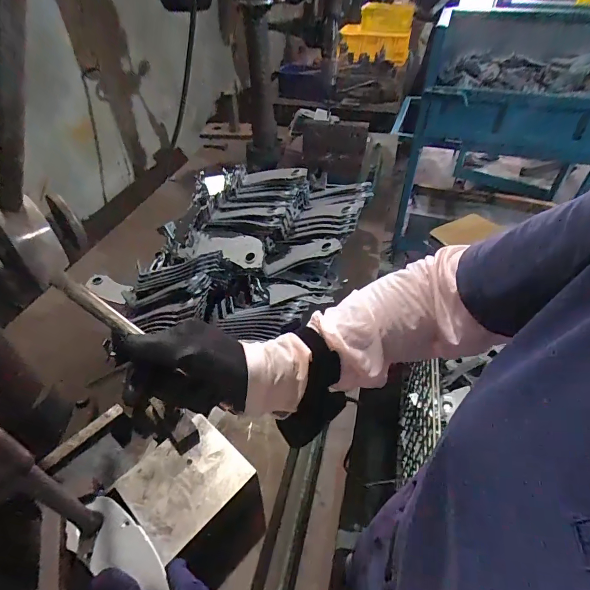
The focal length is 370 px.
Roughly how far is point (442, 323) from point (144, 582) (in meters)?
0.391

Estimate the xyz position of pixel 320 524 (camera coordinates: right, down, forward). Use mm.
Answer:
(36, 327, 522)

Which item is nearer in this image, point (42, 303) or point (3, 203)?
point (3, 203)

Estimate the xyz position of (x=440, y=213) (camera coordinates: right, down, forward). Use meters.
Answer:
(0.816, -0.458, 2.057)

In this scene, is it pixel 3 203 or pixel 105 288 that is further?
pixel 105 288

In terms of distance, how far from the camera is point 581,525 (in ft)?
0.540

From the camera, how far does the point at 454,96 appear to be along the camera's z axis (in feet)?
4.462

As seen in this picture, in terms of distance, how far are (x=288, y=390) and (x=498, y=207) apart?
2.268m

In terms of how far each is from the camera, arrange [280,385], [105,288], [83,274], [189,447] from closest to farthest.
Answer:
[280,385] < [189,447] < [105,288] < [83,274]

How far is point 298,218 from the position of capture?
2.934 ft

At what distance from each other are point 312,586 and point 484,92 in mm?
1705

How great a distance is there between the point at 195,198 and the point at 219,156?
23.01 inches

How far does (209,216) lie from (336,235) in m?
0.295

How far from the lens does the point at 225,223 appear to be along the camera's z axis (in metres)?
0.836

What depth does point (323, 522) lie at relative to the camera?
0.525 meters

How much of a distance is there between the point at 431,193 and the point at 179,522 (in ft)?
7.230

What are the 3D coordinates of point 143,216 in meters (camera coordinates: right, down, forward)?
(-0.449, -0.233, 1.088)

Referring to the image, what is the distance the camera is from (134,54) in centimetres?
140.0

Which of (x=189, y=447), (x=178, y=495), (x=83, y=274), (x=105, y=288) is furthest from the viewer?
(x=83, y=274)

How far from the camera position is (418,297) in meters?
0.355

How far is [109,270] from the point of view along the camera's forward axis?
106.8 cm

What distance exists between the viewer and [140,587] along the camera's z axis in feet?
1.185
